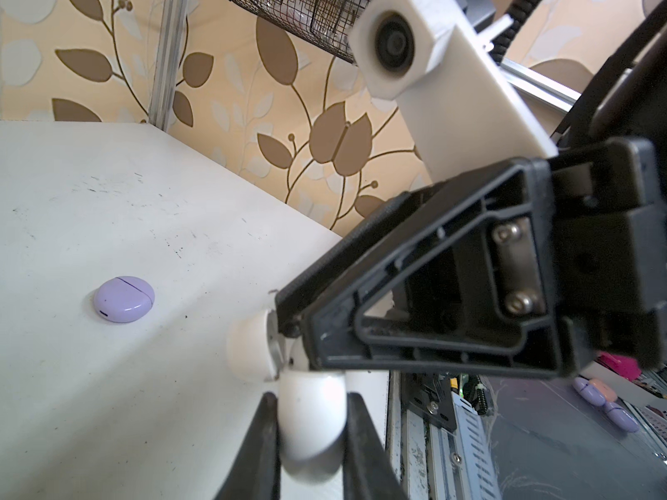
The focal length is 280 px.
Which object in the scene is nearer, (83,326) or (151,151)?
(83,326)

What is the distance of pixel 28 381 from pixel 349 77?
665mm

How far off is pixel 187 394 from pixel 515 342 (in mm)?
251

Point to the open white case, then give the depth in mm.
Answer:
(311, 437), 73 mm

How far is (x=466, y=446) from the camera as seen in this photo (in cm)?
33.6

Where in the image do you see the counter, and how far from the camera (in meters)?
(21, 216), 0.291 meters

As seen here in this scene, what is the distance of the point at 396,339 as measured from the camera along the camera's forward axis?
82 mm

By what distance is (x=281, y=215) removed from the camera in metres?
0.601

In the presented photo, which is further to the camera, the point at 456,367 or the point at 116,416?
the point at 116,416

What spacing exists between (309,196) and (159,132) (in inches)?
15.70

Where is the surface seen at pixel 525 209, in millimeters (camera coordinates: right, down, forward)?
(57, -11, 89)

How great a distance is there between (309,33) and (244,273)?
44.6cm

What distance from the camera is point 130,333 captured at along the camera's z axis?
25.1cm

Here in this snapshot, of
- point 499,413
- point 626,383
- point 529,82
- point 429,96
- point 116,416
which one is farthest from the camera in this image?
point 626,383

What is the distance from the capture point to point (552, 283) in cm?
9.4

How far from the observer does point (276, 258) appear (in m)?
0.466

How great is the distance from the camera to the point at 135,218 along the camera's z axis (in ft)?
1.237

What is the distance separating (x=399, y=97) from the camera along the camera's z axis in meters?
0.126

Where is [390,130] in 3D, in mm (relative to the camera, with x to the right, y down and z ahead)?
(124, -248, 632)
